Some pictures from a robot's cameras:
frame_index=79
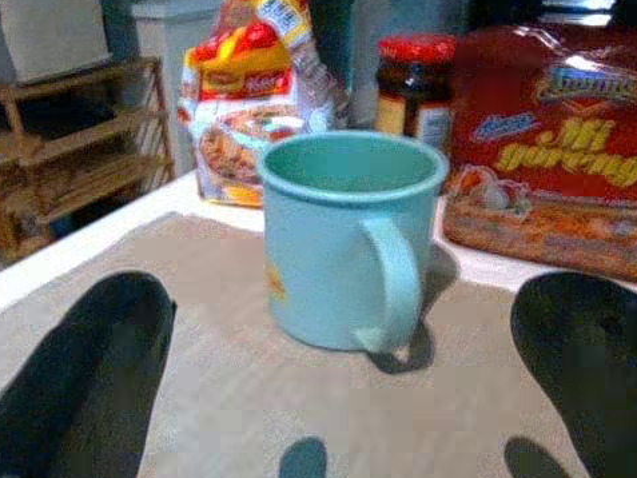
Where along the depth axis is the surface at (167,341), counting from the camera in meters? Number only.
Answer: 0.095
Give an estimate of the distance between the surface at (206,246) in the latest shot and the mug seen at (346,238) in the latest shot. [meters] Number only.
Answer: 0.145
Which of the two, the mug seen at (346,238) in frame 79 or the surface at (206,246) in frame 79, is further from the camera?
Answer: surface at (206,246) in frame 79
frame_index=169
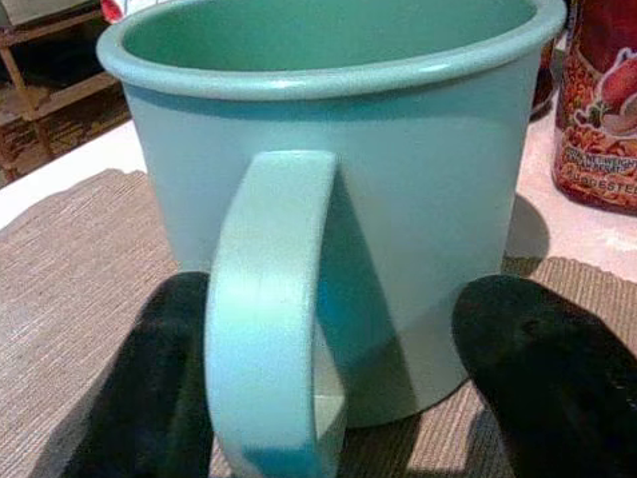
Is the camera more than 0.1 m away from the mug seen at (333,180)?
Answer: no
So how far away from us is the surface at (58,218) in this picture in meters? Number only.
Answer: 0.203
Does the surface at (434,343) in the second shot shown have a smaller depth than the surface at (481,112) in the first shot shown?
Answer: yes
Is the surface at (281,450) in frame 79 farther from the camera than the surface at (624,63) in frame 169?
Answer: yes
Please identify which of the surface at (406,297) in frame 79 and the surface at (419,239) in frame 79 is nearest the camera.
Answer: surface at (406,297) in frame 79
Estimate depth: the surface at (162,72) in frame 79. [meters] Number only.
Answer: 1.508
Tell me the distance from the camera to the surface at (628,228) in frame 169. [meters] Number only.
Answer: 0.170
